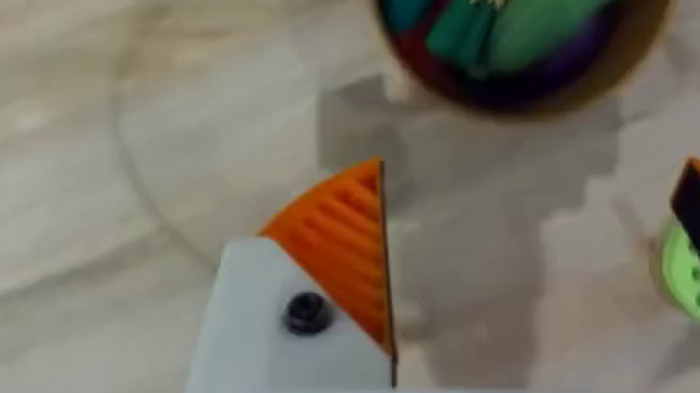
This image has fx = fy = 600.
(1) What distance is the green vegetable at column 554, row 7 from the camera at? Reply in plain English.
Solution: The z-distance from the camera to the green vegetable at column 554, row 7 is 29.5 centimetres.
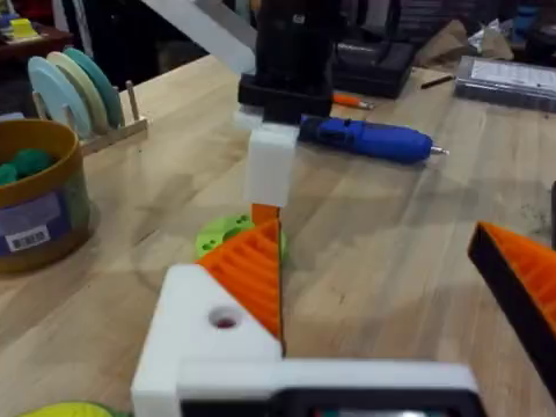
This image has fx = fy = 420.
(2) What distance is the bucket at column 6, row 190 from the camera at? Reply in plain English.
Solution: The z-distance from the camera to the bucket at column 6, row 190 is 34.0 centimetres.
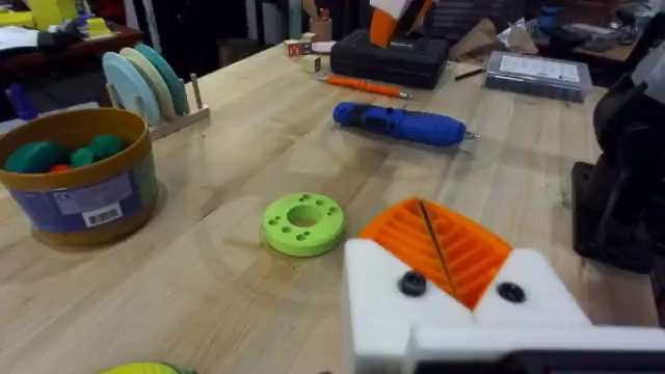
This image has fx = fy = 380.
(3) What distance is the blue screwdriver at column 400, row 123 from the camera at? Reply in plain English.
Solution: The z-distance from the camera to the blue screwdriver at column 400, row 123 is 58.0 centimetres.
